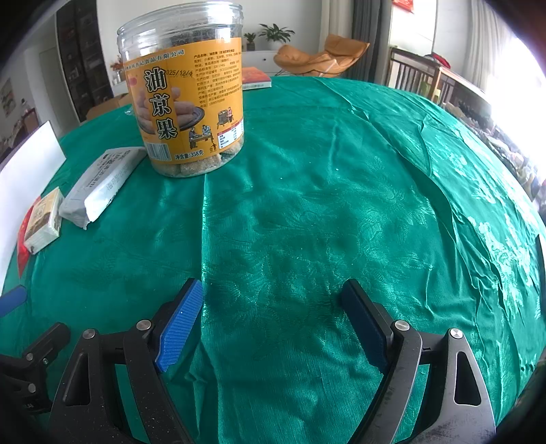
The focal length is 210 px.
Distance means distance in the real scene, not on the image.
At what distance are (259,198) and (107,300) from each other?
5.68 inches

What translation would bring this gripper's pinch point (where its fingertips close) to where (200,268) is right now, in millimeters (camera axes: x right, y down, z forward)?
(-46, -9, 1)

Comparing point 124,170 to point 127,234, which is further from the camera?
point 124,170

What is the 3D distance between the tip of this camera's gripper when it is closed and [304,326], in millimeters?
34

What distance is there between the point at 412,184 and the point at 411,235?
7.1 centimetres

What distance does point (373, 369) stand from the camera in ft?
0.29

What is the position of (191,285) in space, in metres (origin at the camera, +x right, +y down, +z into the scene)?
(-0.041, 0.031, 0.103)

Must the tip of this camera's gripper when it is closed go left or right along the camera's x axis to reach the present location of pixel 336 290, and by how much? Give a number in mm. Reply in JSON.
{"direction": "right", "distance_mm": 40}

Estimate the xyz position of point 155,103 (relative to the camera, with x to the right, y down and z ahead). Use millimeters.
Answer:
(-89, -95, 126)

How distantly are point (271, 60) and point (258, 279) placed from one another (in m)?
2.83

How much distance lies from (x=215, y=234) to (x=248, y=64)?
9.069 ft

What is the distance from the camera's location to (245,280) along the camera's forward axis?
0.12 meters

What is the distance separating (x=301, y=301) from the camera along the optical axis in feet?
0.38

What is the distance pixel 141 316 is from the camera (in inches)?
4.26

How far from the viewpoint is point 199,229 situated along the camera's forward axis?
0.493ft

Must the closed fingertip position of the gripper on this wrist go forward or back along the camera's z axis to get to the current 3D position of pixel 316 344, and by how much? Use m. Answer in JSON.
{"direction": "back", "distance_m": 0.029}

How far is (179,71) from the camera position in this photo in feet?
0.36

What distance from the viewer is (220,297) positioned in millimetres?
118

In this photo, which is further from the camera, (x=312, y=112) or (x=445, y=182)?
(x=312, y=112)

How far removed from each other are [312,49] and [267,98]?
8.935ft

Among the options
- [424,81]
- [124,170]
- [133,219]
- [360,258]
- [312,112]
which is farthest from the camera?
[424,81]

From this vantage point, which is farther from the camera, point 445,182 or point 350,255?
point 445,182

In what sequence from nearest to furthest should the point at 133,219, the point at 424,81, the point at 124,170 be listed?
1. the point at 133,219
2. the point at 124,170
3. the point at 424,81

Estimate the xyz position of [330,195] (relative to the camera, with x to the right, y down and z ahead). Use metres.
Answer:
(0.050, -0.025, 0.169)

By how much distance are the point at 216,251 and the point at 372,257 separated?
0.351 feet

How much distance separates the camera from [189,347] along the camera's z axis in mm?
98

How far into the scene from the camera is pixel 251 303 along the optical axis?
116mm
